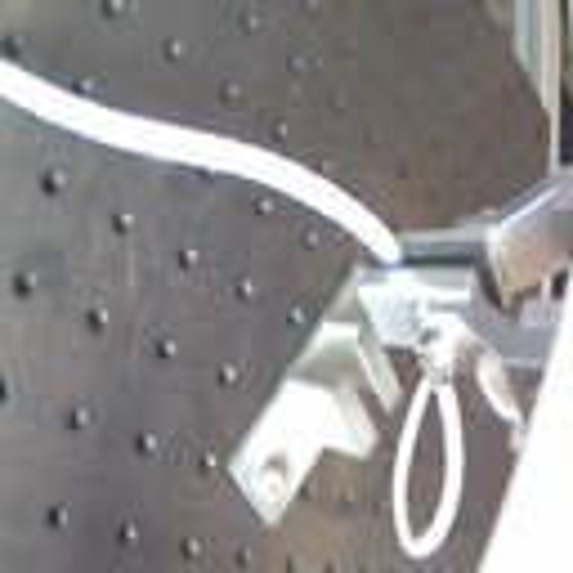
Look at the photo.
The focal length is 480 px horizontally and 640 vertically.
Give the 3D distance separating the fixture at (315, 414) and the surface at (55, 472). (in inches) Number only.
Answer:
3.8
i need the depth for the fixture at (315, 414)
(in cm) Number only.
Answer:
18.3
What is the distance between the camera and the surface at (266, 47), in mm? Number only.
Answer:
182
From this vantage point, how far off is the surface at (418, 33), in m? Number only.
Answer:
0.247
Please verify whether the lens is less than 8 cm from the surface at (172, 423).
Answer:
nope
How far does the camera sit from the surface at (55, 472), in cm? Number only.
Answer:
13.3
